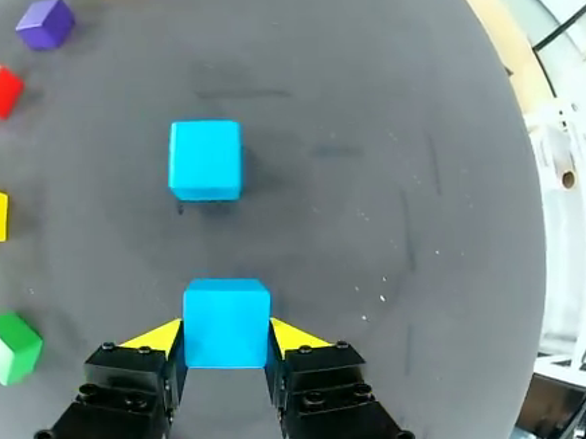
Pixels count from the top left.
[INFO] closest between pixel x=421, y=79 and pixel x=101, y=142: pixel x=101, y=142
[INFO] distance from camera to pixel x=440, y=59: 19.6cm
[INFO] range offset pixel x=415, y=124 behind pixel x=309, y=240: 2.8cm
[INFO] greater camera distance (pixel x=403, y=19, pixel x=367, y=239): pixel x=403, y=19
